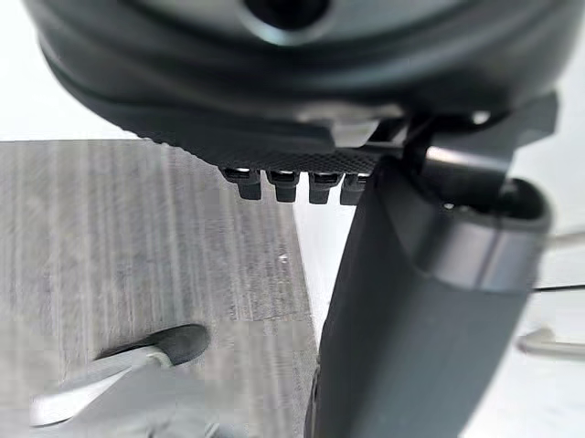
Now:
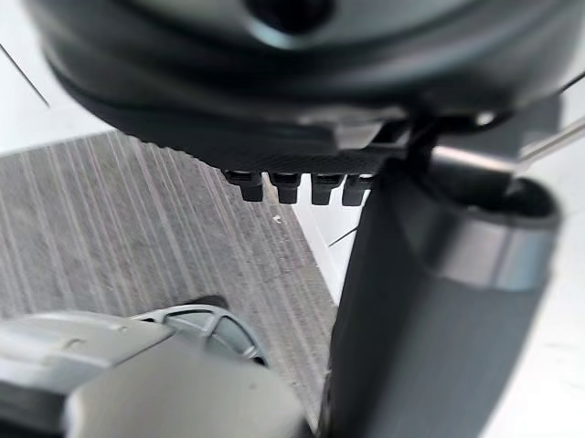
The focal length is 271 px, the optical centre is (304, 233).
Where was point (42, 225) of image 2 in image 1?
[52, 218]
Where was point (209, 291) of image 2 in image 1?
[196, 319]
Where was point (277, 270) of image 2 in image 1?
[270, 311]
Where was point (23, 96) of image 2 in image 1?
[66, 95]
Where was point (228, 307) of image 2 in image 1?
[209, 340]
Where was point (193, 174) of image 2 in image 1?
[213, 198]
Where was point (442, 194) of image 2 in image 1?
on the gripper
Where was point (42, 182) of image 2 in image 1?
[63, 175]
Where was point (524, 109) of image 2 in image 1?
on the gripper
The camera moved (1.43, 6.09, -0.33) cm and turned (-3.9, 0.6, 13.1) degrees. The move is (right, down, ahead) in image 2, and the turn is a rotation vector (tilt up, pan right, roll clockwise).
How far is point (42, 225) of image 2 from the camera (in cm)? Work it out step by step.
In image 1: (52, 218)
Lens distortion: small
With the camera's turn undone = (52, 218) rotated by (3.9, -0.6, -13.1) degrees = (48, 258)
Disparity in y = 258 - 225 = 33 px
Pixels from centre = 258 - 233 = 25 px
Depth = (focal length * move down - pixels from centre * move ahead) / disparity = (271 * 6.09 - 25 * (-0.33)) / 33 = (1650.39 - (-8.25)) / 33 = 1658.64 / 33 = 50.3 cm
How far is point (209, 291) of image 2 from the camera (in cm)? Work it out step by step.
In image 1: (196, 319)
Lens distortion: small
With the camera's turn undone = (196, 319) rotated by (3.9, -0.6, -13.1) degrees = (215, 321)
Disparity in y = 321 - 291 = 30 px
Pixels from centre = 321 - 233 = 88 px
Depth = (focal length * move down - pixels from centre * move ahead) / disparity = (271 * 6.09 - 88 * (-0.33)) / 30 = (1650.39 - (-29.04)) / 30 = 1679.43 / 30 = 56.0 cm
